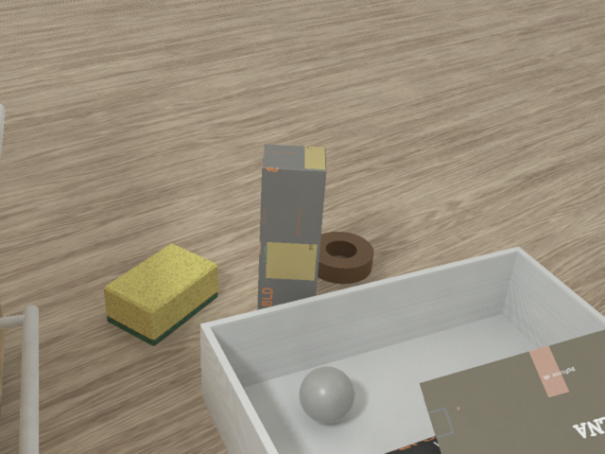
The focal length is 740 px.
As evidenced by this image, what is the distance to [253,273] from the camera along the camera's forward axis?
2.426ft

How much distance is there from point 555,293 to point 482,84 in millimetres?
656

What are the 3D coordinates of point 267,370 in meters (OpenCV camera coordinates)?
(-0.028, 0.116, 0.605)

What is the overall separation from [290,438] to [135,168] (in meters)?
0.459

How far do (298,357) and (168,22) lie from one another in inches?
37.51

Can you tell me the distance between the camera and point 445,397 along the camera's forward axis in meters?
0.487

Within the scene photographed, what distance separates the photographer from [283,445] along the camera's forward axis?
0.555m

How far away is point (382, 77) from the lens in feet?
3.990

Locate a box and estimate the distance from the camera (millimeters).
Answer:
(290, 222), 567 millimeters

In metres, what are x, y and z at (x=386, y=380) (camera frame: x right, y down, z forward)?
(0.070, 0.128, 0.619)

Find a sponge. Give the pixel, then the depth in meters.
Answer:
[161,293], 0.641 meters

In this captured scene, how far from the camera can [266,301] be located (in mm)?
608

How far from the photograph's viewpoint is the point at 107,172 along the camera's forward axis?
89.5cm

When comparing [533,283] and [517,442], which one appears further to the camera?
[533,283]

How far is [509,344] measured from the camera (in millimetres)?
667

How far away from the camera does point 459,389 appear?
1.602 ft

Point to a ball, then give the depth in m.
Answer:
(326, 394), 0.551 m

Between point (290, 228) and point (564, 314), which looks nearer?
point (290, 228)

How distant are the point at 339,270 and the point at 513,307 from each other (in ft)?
0.545

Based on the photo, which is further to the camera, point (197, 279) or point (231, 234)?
point (231, 234)
